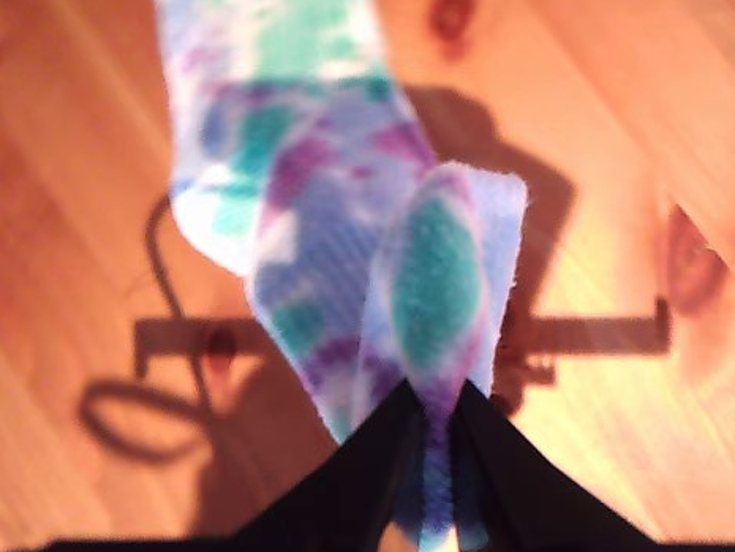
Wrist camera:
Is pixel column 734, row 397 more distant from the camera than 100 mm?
Yep.

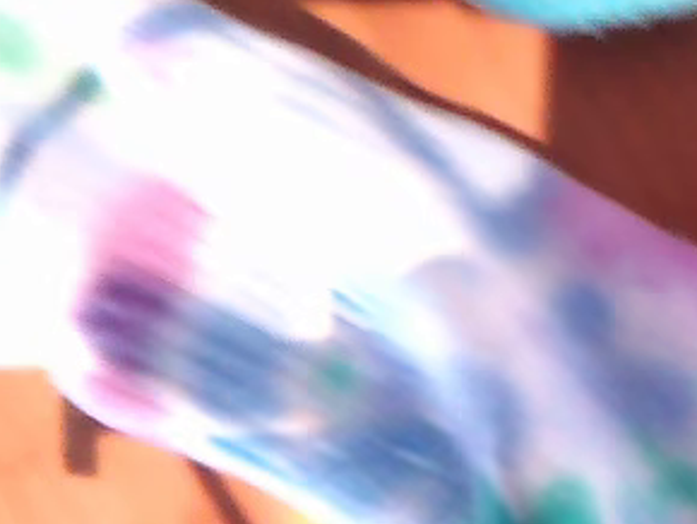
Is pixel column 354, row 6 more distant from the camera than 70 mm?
Yep.

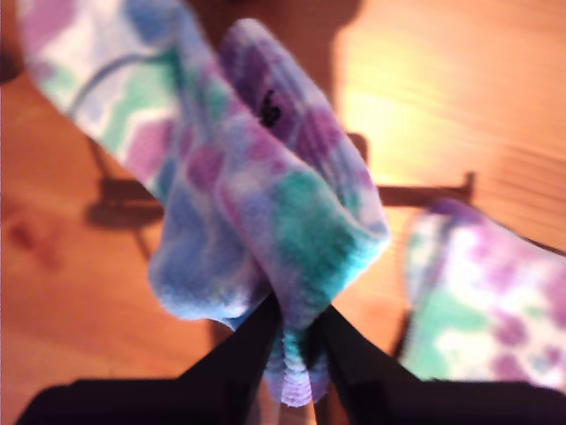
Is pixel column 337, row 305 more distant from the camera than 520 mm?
Nope.

